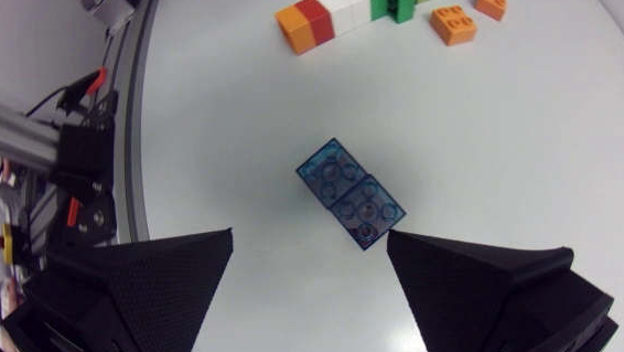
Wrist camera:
Question: Say whether the surface at column 144, row 45 sits closer to the lens than the surface at column 241, row 321 does. (yes/no)
Answer: no

Question: Measure the straight-line distance from the surface at column 283, row 41 to the surface at column 241, row 321.
Answer: 0.243 m

Question: Need depth of the surface at column 387, row 160 from the camera.
Answer: 0.168 m

Question: Depth reading at the surface at column 283, row 41?
Answer: 0.210 m

Question: The surface at column 343, row 230 — depth?
Answer: 0.165 m

Question: Work out how far the surface at column 454, row 142 is from the camera's viewpoint.
Answer: 0.160 m

Question: what depth is the surface at column 109, row 194 at
Answer: 0.169 m

